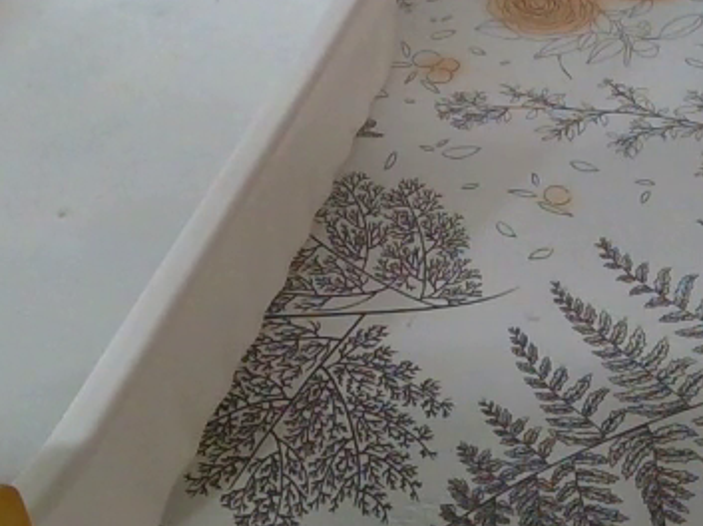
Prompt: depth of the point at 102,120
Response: 24.7 cm.

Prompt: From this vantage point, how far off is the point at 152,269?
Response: 21.0 cm.

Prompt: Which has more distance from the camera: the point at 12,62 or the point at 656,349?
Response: The point at 12,62.

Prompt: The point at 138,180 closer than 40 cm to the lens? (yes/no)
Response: Yes.

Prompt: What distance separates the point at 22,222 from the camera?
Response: 22.5 cm.

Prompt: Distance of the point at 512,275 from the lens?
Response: 20.1 cm.

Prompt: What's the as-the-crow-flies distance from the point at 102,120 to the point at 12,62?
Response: 4.9 cm.

